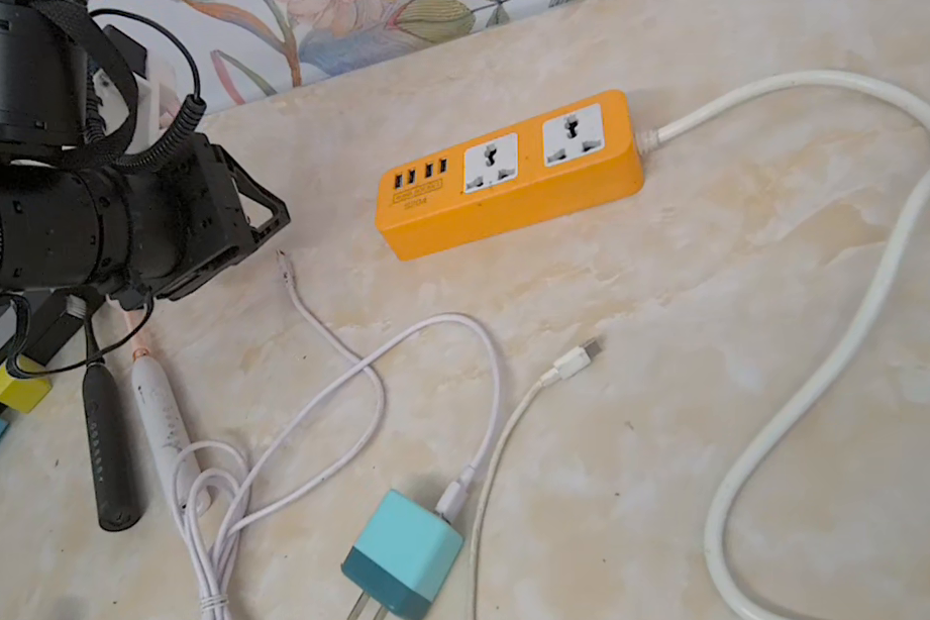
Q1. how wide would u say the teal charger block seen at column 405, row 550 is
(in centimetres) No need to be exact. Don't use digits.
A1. Four centimetres.

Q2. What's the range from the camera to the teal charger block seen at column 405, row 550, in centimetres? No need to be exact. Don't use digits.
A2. Thirty-two centimetres.

